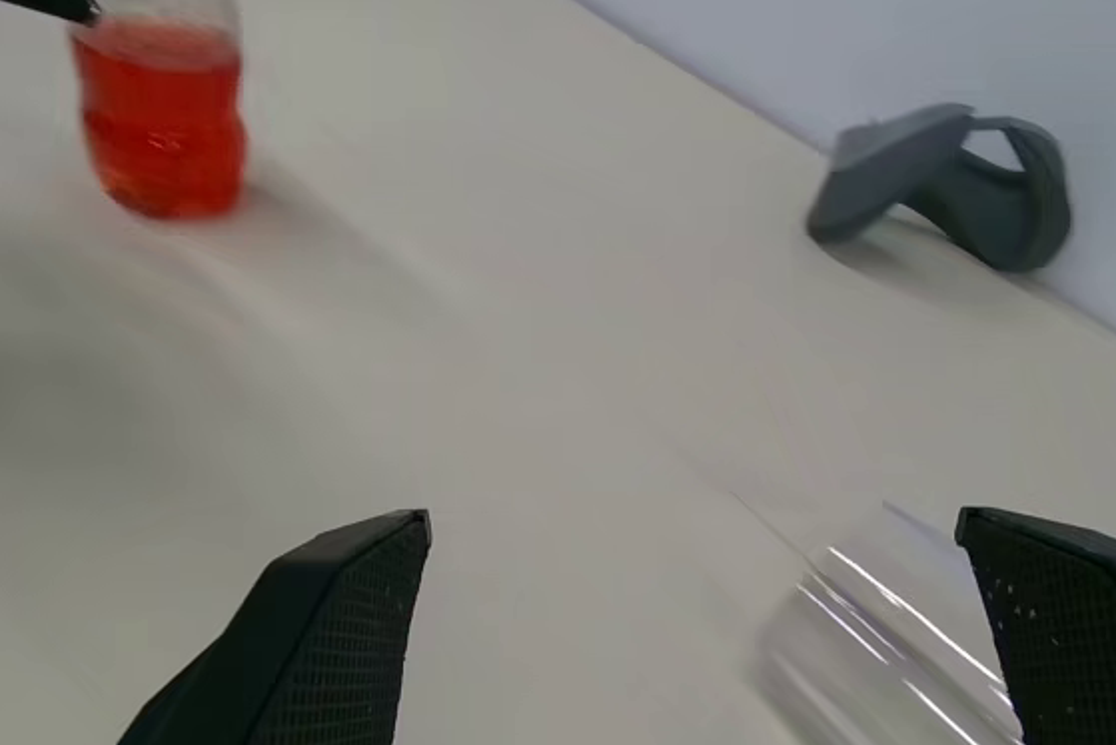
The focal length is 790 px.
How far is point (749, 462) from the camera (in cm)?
34.0
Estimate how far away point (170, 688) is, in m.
0.064
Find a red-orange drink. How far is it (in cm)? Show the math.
Position in the image: (158, 78)
Endpoints: (155, 18), (165, 216)
Size in the image = √((165 - 155)² + (216 - 18)²) = 198 px
Actual size ≈ 7.9 cm
Distance from the camera = focal length · actual size / size in the image = 790 · 7.9 / 198 = 31.5 cm
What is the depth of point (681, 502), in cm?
31.0
